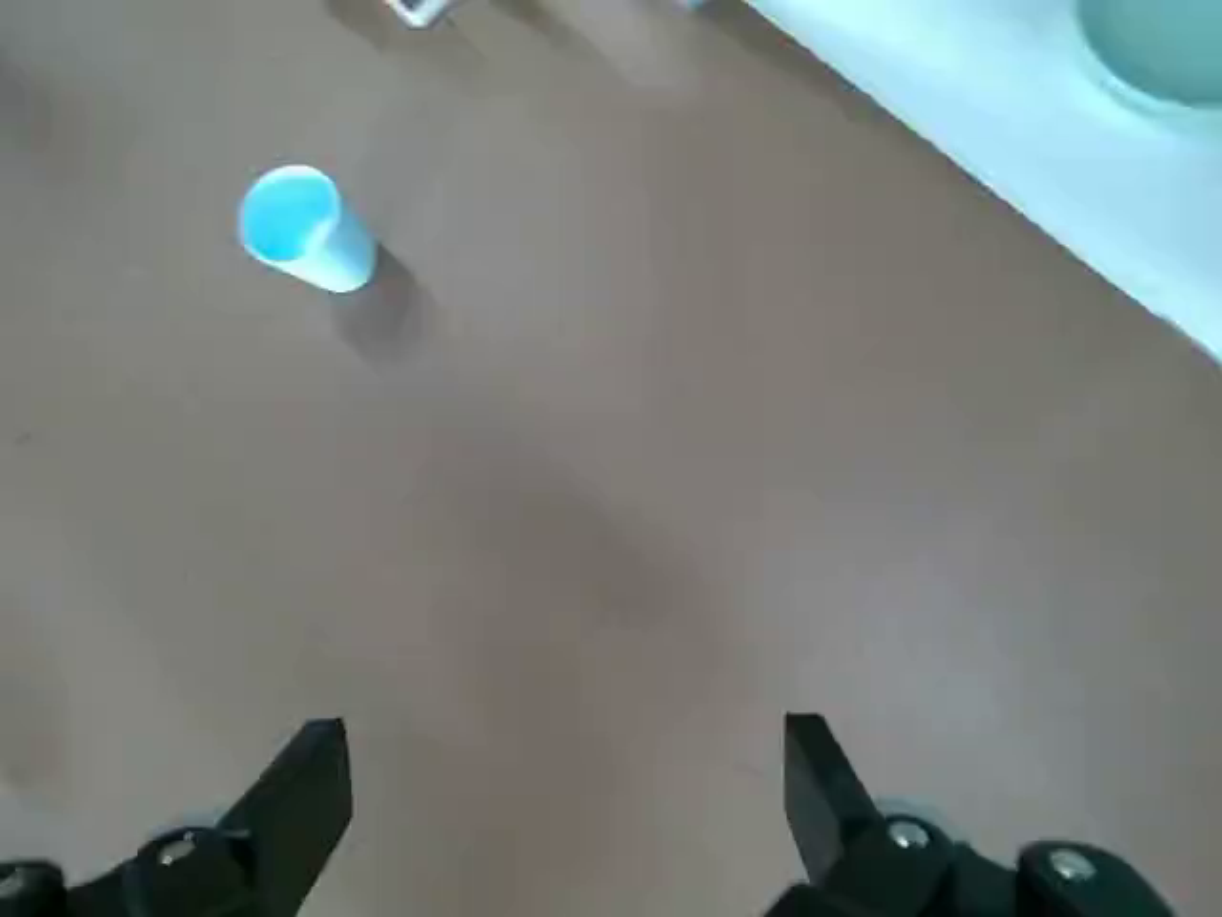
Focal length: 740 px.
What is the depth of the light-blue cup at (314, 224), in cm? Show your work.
Actual span ≈ 7.5 cm
Opposite edges: (289, 275), (334, 184)
Apparent span = sqrt((334 - 289)^2 + (275 - 184)^2) = 102 px
Depth = focal length * actual span / apparent span = 740 * 7.5 / 102 = 54.4 cm
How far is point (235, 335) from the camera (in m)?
0.624
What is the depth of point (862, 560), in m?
0.505
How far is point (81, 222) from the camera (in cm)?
67.5
